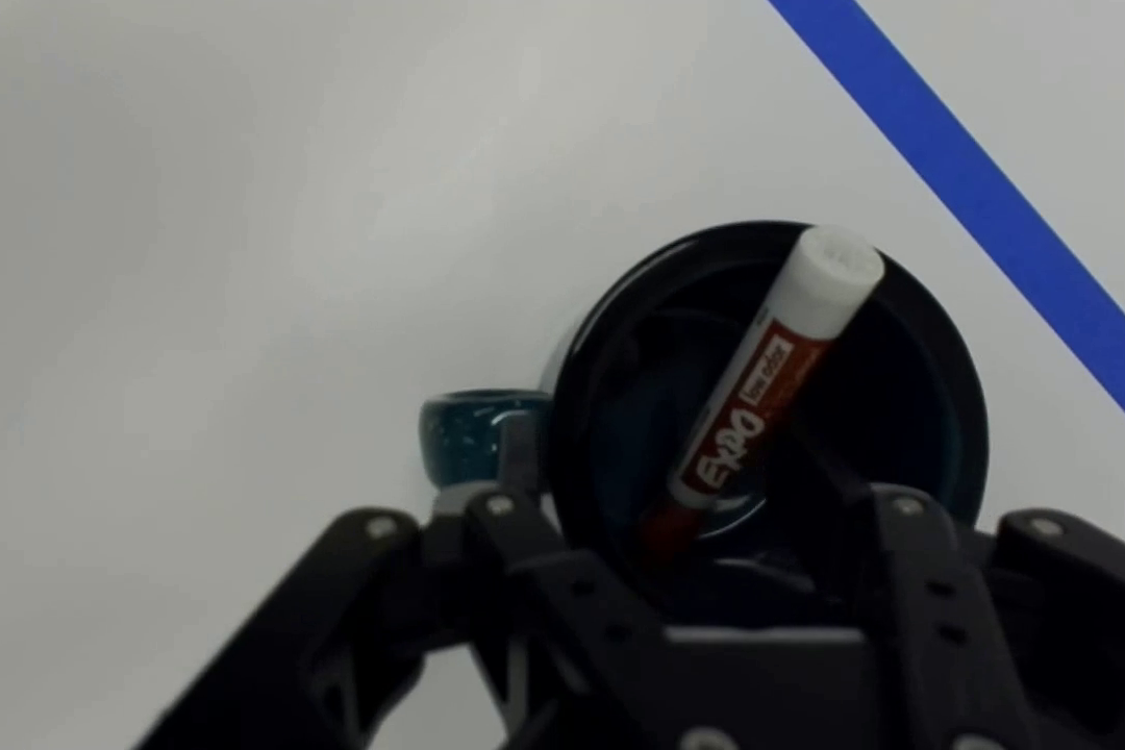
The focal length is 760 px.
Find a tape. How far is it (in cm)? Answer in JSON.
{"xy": [992, 207], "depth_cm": 26.7}
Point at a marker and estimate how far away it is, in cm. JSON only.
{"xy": [753, 391], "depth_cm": 17.7}
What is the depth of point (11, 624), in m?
0.256
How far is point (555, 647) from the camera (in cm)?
8.8
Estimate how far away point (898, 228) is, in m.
0.266
